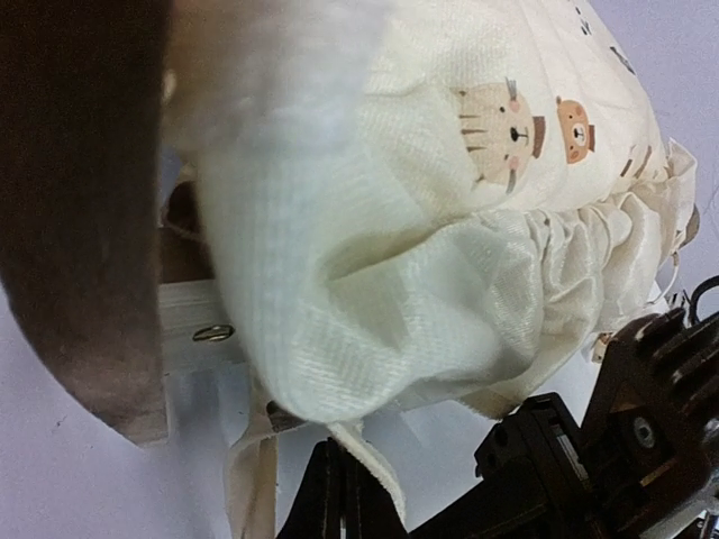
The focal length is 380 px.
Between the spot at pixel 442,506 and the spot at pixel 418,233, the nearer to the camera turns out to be the spot at pixel 418,233.
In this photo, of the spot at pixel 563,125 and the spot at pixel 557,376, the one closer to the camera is the spot at pixel 563,125.
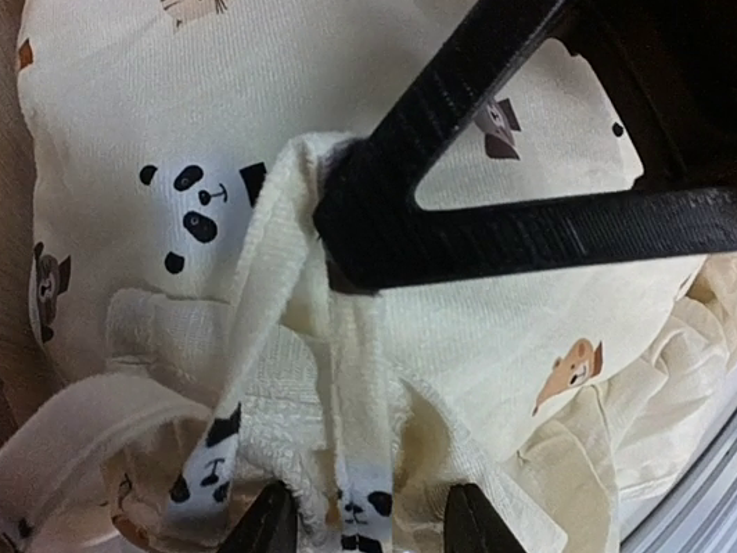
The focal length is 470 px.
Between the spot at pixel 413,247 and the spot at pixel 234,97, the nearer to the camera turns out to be the spot at pixel 413,247.
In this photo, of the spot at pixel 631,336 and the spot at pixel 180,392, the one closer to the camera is the spot at pixel 180,392.
